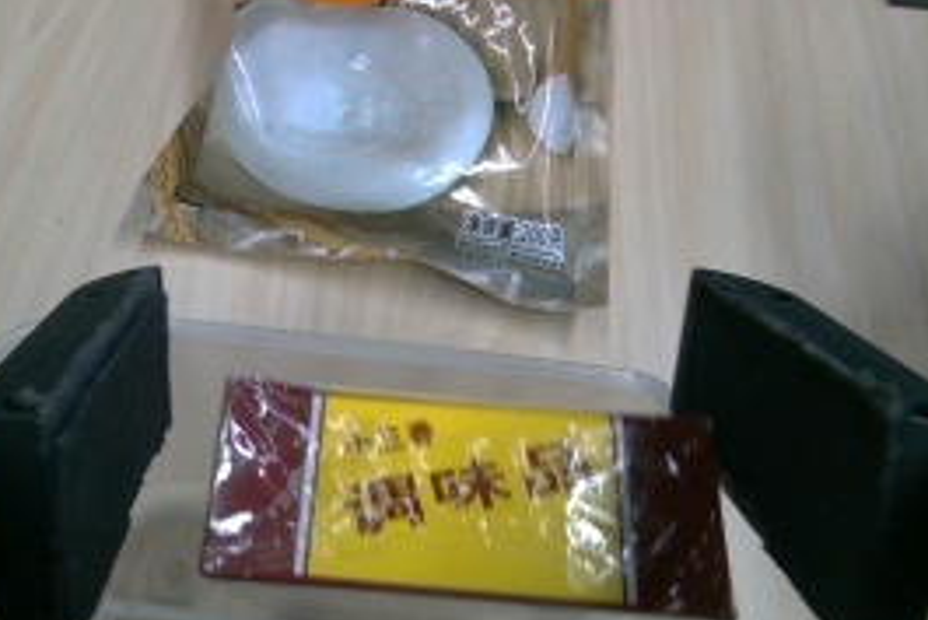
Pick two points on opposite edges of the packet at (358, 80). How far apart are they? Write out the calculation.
Physical span ≈ 12.9 cm
Endpoints: (215, 80), (604, 80)
Span in pixels = 604 - 215 = 389 px
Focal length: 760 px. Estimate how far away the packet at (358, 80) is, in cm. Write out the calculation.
Distance = focal length × physical span / span in pixels = 760 × 12.9 / 389 = 25.2 cm
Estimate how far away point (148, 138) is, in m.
0.27
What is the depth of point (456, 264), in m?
0.24
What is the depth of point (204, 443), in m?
0.22
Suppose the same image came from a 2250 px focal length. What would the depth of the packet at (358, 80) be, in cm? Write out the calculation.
Distance = focal length × physical span / span in pixels = 2250 × 12.9 / 389 = 74.6 cm
